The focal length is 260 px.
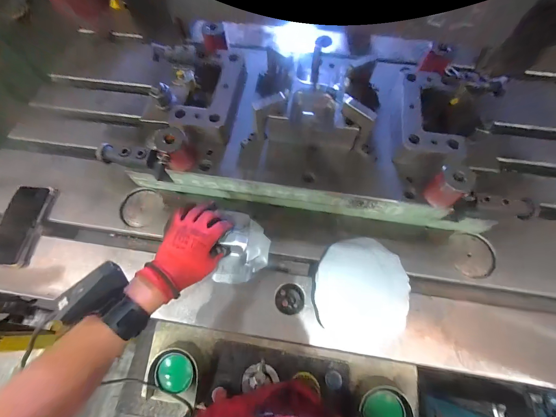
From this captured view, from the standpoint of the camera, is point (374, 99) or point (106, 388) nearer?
point (374, 99)

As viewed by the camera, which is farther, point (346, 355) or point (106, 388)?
point (106, 388)

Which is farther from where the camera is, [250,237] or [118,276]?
[250,237]

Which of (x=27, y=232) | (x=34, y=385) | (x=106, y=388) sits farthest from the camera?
(x=106, y=388)

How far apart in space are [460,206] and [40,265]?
0.784 meters

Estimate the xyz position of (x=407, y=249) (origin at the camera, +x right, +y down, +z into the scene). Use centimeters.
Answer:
(25.4, 8.0, 52.1)

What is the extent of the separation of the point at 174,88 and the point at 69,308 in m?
0.456

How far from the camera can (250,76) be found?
21.80 inches

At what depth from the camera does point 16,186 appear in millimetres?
525

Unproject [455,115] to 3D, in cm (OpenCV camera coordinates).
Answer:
(37.1, -19.4, 55.5)

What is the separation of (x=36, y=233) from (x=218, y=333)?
40.4 centimetres

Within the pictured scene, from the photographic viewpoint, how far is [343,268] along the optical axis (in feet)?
1.533

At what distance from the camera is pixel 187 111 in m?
0.456

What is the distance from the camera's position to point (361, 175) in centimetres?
47.4

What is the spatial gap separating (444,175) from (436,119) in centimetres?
23.6

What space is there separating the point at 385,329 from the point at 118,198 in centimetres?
56.3

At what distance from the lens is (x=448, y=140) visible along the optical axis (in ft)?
1.419

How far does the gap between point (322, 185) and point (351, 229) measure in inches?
4.75

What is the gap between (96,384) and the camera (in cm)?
28.9

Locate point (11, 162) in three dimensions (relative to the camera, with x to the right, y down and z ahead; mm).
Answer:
(-535, -92, 527)

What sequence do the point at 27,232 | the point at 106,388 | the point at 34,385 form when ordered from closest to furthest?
the point at 34,385 → the point at 27,232 → the point at 106,388

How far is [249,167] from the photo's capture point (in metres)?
0.470

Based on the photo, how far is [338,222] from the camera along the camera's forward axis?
528mm
